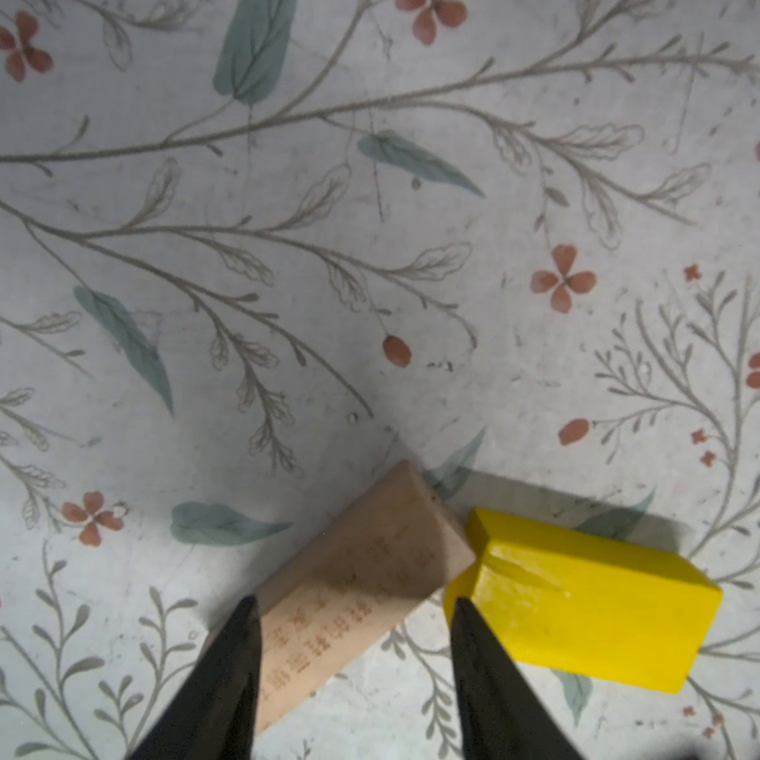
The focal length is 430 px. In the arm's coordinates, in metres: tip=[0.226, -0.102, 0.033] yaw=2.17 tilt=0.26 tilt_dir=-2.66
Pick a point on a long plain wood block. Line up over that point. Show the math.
Long plain wood block: at (394, 550)
Where the gripper would land: (352, 596)
Gap right in the image ≈ 0.010 m
Gap up in the image ≈ 0.011 m
Image right, in the arm's axes = (cos(yaw), sin(yaw)) = (cos(2.17), sin(2.17)) = (-0.564, 0.826)
Image up, in the arm's axes = (-sin(yaw), cos(yaw)) = (-0.826, -0.564)
Move = gap right × image right + gap up × image up = 0.010 × (-0.564, 0.826) + 0.011 × (-0.826, -0.564) = (-0.015, 0.002) m
New position = tip + move = (0.226, -0.102) + (-0.015, 0.002) = (0.211, -0.100) m
Length of the move = √((-0.015)² + 0.002²) = 0.015 m
Lined up to begin with (within 0.02 m)? 0.015 < 0.02, so yes
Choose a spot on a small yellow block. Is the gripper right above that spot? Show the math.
Small yellow block: at (601, 608)
Where the gripper would land: (352, 596)
Gap right in the image ≈ 0.059 m
Gap up in the image ≈ -0.003 m
Image right, in the arm's axes = (cos(yaw), sin(yaw)) = (cos(2.17), sin(2.17)) = (-0.564, 0.826)
Image up, in the arm's axes = (-sin(yaw), cos(yaw)) = (-0.826, -0.564)
Move = gap right × image right + gap up × image up = 0.059 × (-0.564, 0.826) + (-0.003) × (-0.826, -0.564) = (-0.031, 0.050) m
New position = tip + move = (0.226, -0.102) + (-0.031, 0.050) = (0.195, -0.052) m
Length of the move = √((-0.031)² + 0.050²) = 0.059 m
Lined up (within 0.02 m)? 0.059 ≥ 0.02, so no
